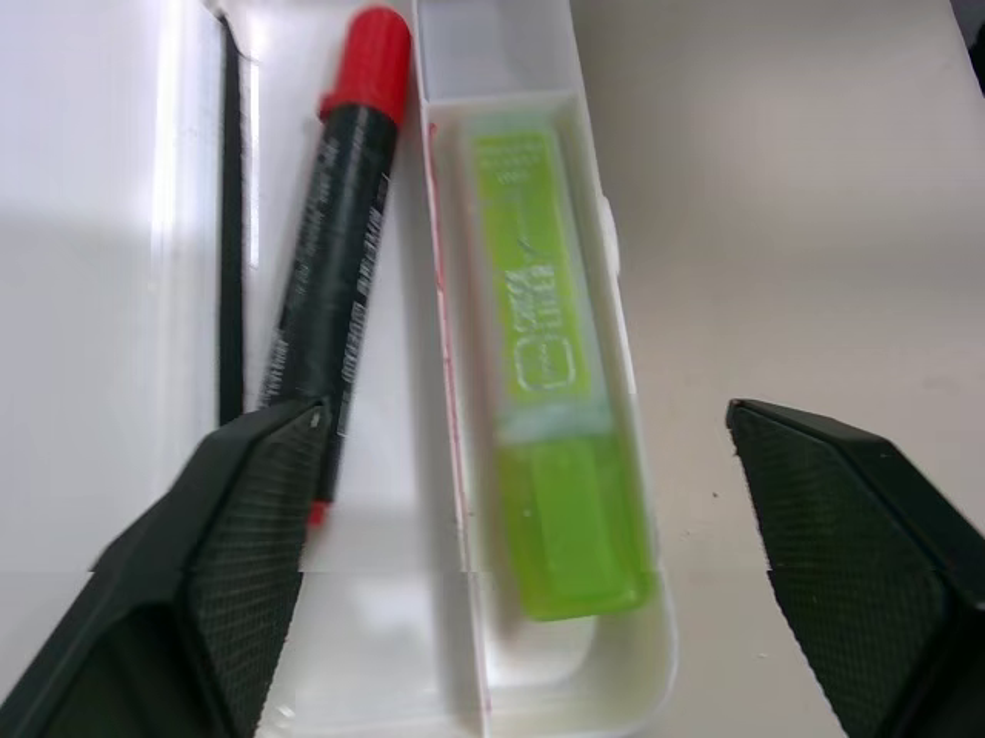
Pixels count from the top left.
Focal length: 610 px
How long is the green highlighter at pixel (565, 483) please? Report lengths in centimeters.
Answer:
10.5
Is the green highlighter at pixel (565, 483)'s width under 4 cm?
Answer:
Yes
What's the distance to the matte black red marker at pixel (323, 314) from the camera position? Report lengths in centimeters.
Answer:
12.4
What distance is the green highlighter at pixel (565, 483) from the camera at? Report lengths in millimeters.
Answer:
114
